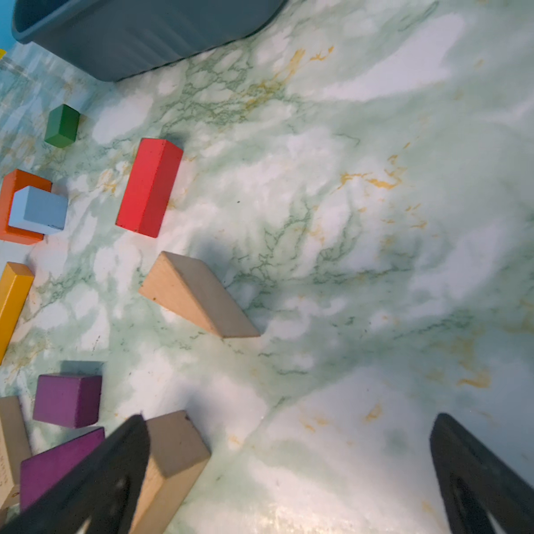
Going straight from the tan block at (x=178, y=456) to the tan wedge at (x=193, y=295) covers 7.0 cm.
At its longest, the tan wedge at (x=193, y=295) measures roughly 5.7 cm.
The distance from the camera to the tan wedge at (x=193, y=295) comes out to 13.5 cm.
